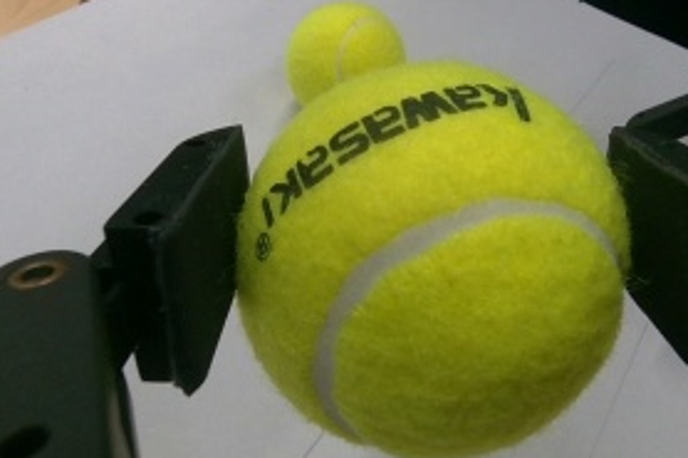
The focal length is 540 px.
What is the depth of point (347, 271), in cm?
6.1
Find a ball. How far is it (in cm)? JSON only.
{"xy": [429, 261], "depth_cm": 5.9}
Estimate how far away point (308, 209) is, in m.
0.064
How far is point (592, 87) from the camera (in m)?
0.375
